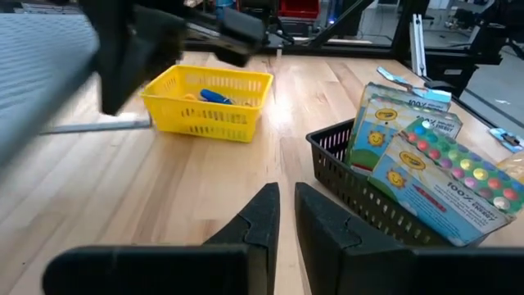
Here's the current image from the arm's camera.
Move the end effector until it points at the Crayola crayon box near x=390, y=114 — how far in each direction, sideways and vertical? right by 9.7 cm, then up by 0.7 cm
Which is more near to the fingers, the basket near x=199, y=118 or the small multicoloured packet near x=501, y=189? the small multicoloured packet
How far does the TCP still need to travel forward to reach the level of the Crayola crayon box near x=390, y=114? about 12.7 cm
